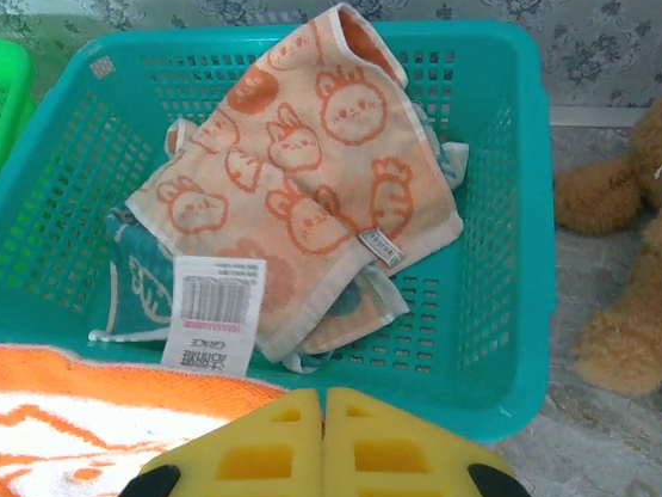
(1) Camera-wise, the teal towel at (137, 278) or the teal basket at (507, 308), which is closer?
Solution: teal basket
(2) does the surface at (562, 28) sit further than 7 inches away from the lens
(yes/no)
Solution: Yes.
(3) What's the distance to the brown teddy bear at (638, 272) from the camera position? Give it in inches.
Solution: 10.9
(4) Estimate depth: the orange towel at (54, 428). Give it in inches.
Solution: 5.5
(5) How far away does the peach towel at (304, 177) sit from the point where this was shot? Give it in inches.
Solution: 13.1
